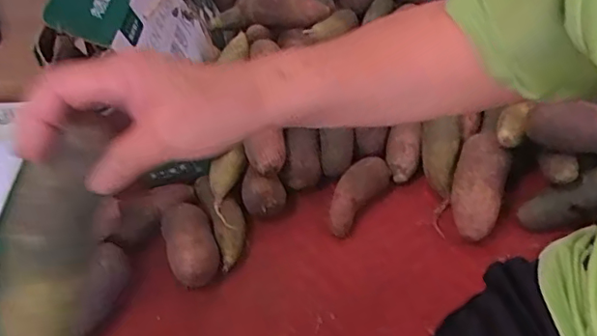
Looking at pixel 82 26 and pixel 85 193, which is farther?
pixel 82 26

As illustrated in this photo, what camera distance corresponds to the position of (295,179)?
0.871m

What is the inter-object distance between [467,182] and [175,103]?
59.8cm

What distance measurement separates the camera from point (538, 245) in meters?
0.858

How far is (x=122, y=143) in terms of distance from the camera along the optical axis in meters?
0.312

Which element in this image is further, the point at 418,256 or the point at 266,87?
the point at 418,256

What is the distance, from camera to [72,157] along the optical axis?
308mm

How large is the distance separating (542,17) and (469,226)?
0.524 metres

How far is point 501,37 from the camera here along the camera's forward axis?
12.88 inches

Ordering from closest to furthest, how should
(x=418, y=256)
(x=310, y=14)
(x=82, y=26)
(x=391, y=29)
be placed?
1. (x=391, y=29)
2. (x=82, y=26)
3. (x=418, y=256)
4. (x=310, y=14)

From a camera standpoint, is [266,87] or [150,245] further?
[150,245]

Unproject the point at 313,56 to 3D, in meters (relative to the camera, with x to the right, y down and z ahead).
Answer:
(0.009, -0.069, 0.343)

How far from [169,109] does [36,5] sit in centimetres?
105.3

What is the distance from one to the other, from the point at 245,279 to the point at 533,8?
592 millimetres

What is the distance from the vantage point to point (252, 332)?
0.763m

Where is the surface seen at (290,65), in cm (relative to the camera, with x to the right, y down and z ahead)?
(-0.5, -6.1, 33.3)

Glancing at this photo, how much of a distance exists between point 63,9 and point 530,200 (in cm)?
69.5

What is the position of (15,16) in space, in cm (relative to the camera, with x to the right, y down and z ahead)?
(-60.4, -32.3, 119.5)

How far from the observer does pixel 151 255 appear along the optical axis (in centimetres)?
80.2

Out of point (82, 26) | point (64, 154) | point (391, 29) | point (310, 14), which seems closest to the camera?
point (64, 154)

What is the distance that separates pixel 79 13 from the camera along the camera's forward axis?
0.735m

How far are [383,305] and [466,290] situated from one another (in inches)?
4.62

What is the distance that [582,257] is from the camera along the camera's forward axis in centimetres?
39.5
